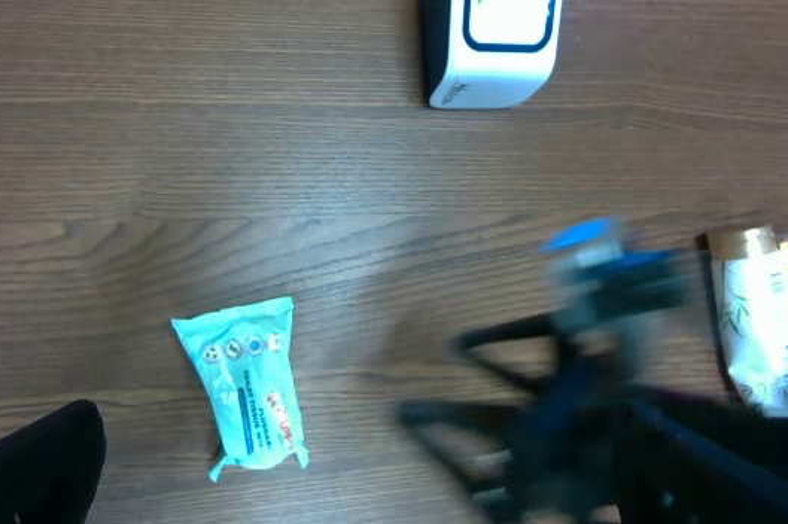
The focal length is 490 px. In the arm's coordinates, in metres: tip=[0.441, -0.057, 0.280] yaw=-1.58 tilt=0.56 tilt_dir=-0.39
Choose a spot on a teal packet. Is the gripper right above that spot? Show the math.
Teal packet: at (236, 338)
Going straight down, the gripper lands at: (265, 323)
Error right in the image ≈ -0.021 m
Error up in the image ≈ -0.011 m
Image right, in the arm's axes = (cos(yaw), sin(yaw)) = (cos(-1.58), sin(-1.58)) = (-0.009, -1.000)
Image up, in the arm's axes = (-sin(yaw), cos(yaw)) = (1.000, -0.009)
Move = error right × image right + error up × image up = -0.021 × (-0.009, -1.000) + (-0.011) × (1.000, -0.009) = (-0.011, 0.021) m
Target = tip + move = (0.441, -0.057) + (-0.011, 0.021) = (0.430, -0.036) m
Length of the move = √((-0.011)² + 0.021²) = 0.024 m
Lined up (within 0.02 m)? 0.024 ≥ 0.02, so no
